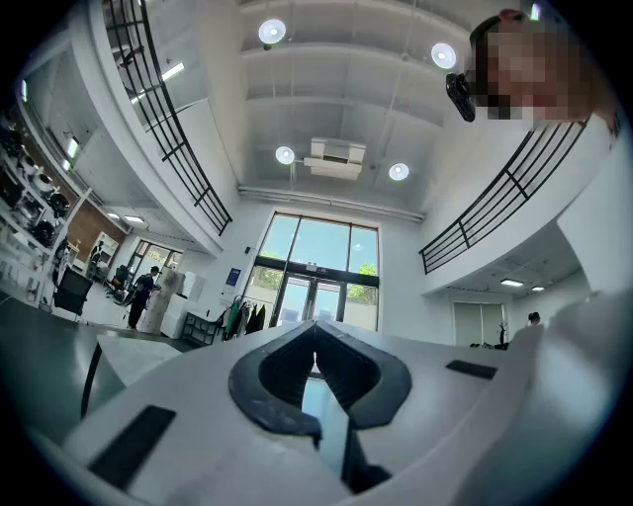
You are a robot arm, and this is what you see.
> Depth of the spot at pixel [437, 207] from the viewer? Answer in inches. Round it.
~155 in.
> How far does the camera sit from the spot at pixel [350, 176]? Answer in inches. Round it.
~166 in.
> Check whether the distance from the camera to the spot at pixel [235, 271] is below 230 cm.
Nope.
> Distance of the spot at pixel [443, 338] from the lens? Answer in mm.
~3133 mm.
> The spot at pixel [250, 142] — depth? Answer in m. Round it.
~4.28 m.
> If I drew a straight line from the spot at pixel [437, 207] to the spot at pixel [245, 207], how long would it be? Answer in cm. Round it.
~644 cm.
